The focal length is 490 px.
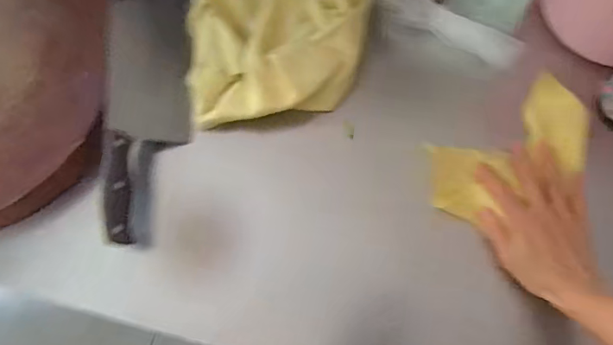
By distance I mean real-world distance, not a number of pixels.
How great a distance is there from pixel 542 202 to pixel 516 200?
0.083 feet

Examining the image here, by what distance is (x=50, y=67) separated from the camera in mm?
597

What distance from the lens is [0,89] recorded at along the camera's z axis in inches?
23.35

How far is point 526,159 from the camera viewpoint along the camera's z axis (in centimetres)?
50.8

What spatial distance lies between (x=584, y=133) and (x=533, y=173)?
7.6 centimetres

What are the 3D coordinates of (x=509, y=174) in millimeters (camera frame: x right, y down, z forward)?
(221, 2, 508)

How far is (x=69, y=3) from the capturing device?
60.6 cm

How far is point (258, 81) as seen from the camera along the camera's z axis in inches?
21.86

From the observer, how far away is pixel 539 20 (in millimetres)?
569

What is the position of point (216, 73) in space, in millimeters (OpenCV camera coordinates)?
(-103, -116, 577)

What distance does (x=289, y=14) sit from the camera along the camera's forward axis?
55.9 cm

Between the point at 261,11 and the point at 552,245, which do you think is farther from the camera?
the point at 261,11

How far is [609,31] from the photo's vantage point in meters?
0.521

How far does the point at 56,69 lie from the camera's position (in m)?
0.597

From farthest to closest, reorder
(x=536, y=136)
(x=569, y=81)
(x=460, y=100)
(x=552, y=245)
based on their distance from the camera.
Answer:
(x=460, y=100)
(x=569, y=81)
(x=536, y=136)
(x=552, y=245)

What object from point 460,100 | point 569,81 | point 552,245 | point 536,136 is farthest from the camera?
point 460,100

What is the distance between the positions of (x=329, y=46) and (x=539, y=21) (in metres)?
0.262

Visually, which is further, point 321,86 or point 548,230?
point 321,86

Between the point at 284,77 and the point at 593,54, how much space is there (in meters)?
0.360

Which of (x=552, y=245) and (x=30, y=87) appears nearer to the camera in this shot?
(x=552, y=245)

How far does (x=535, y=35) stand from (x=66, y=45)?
22.22 inches

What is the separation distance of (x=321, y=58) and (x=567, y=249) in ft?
1.059

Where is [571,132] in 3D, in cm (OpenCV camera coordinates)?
(29.1, -4.4, 50.6)
